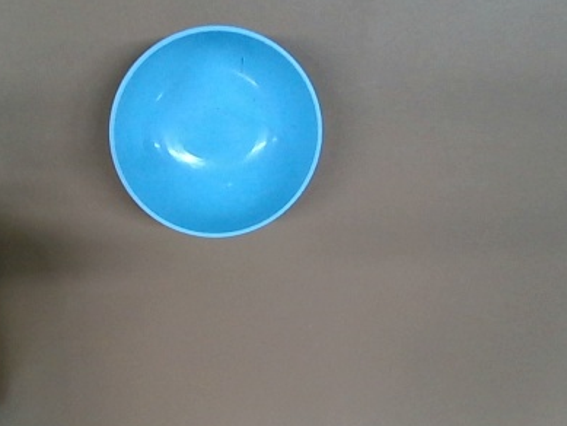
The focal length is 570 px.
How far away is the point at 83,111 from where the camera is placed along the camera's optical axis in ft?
1.282

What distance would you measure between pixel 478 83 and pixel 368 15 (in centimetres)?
9.9

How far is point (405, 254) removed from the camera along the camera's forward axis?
471mm

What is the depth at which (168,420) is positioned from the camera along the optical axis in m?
0.484

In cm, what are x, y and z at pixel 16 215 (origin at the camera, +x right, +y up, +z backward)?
(-19.9, -0.1, -40.4)

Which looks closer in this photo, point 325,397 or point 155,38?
point 155,38

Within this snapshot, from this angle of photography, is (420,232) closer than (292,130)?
No

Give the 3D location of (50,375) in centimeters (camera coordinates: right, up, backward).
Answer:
(-19.5, -13.6, -45.1)

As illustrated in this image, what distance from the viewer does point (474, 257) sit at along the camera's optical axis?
48.3 centimetres

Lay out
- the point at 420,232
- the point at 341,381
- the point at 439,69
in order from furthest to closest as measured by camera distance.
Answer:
the point at 341,381, the point at 420,232, the point at 439,69

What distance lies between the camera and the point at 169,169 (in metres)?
0.390

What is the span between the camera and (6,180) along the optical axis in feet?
1.295

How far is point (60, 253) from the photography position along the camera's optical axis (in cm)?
41.9

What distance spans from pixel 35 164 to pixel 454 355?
0.386m

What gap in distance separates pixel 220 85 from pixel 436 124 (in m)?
0.167

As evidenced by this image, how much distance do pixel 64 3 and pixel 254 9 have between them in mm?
127

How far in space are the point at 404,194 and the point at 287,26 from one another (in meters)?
0.156

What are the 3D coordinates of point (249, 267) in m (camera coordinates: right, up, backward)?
(-0.027, -0.044, -0.451)

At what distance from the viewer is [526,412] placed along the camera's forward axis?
21.60 inches

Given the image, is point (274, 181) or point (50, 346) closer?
point (274, 181)

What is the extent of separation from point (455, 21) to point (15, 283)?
1.248 ft

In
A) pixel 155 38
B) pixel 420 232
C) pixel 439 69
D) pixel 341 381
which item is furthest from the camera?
pixel 341 381

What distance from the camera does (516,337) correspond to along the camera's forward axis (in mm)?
518
